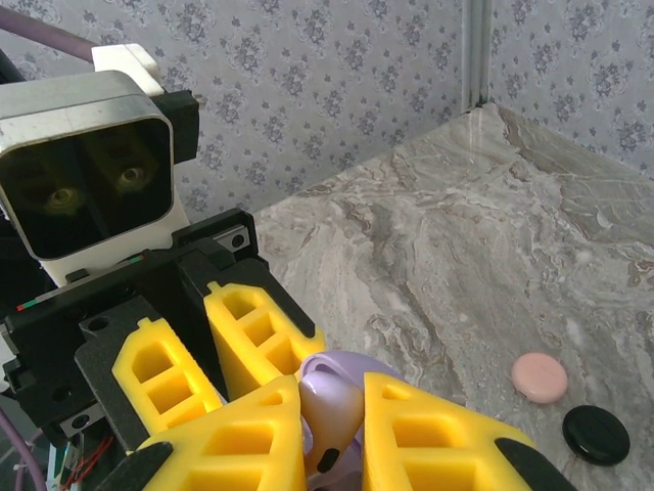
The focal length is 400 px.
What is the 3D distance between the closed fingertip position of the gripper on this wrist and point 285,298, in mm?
52

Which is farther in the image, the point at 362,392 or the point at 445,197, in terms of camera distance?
the point at 445,197

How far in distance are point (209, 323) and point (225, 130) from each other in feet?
1.907

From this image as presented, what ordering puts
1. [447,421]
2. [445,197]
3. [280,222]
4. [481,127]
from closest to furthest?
[447,421] < [445,197] < [280,222] < [481,127]

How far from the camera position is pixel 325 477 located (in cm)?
9.6

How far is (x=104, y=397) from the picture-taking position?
0.344ft

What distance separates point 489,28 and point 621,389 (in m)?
0.629

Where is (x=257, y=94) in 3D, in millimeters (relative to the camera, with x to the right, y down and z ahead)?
(-115, -245, 644)

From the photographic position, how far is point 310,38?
24.65 inches

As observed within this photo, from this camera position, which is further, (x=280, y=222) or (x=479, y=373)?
(x=280, y=222)

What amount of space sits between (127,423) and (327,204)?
583 millimetres

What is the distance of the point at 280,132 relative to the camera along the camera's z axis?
70.1 centimetres

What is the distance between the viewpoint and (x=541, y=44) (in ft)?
2.082

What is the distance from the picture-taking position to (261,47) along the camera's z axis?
60.4cm

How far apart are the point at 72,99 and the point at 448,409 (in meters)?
0.109

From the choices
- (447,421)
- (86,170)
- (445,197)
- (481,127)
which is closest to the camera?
(447,421)

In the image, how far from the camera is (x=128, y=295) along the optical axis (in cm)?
13.8

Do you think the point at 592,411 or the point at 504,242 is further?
the point at 504,242

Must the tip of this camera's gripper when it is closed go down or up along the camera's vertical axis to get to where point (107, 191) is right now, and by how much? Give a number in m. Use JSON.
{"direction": "up", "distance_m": 0.050}

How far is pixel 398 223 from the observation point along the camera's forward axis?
0.600m

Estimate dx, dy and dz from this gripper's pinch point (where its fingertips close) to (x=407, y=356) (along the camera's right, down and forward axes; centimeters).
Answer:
(8.8, 9.0, 35.8)

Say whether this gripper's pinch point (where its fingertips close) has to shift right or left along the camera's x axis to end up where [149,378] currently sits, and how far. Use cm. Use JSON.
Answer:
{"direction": "left", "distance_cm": 5.1}

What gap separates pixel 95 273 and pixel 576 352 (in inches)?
17.61

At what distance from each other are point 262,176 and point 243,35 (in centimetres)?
23.9

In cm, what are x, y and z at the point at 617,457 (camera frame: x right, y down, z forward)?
(24.0, 17.6, 32.9)

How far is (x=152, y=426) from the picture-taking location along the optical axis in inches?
4.02

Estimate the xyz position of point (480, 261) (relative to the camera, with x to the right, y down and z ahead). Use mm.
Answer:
(198, 20, 517)
